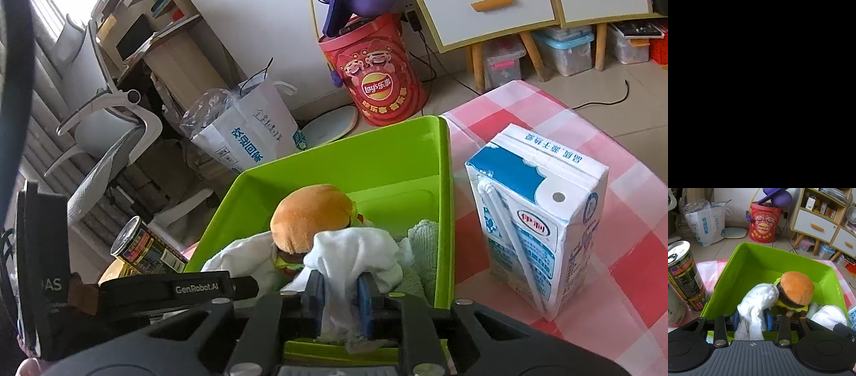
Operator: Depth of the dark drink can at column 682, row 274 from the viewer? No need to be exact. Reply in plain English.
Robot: The depth is 11 centimetres.
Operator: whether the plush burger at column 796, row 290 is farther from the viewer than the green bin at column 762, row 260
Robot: Nope.
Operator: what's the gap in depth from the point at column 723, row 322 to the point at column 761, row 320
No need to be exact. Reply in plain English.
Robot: That's about 3 centimetres.
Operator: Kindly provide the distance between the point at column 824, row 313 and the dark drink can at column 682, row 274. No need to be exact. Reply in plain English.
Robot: Close to 20 centimetres.
